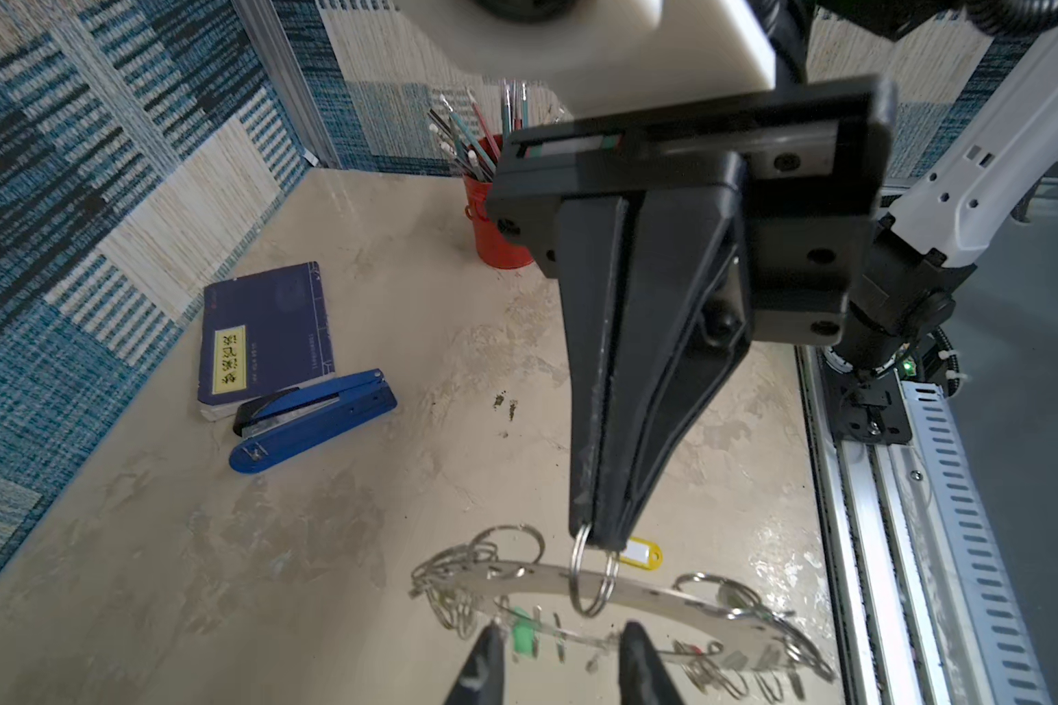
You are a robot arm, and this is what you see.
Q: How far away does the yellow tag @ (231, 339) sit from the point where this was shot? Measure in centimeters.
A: I'd estimate 52.2 centimeters.
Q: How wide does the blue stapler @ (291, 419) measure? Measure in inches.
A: Probably around 2.3 inches.
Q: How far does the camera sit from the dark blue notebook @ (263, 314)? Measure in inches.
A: Estimated at 21.5 inches.
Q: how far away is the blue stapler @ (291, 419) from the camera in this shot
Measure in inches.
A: Approximately 17.9 inches.
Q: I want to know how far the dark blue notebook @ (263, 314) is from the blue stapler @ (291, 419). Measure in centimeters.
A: My estimate is 16.7 centimeters.
